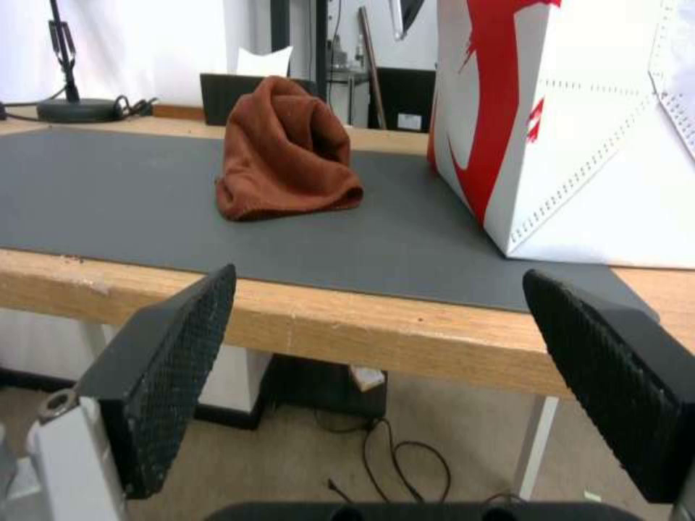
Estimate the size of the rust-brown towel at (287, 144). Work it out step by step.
Physical span ≈ 12.5 cm
Endpoints: (224, 152), (348, 138)
Span in pixels = √((348 - 224)² + (152 - 138)²) = 125 px
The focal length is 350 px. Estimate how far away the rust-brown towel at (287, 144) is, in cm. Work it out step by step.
Depth = focal length × physical span / span in pixels = 350 × 12.5 / 125 = 35.0 cm
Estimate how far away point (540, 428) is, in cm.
92.2
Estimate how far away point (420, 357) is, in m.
0.202
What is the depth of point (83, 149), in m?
0.525
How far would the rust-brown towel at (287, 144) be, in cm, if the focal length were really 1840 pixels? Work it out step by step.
Depth = focal length × physical span / span in pixels = 1840 × 12.5 / 125 = 184.0 cm
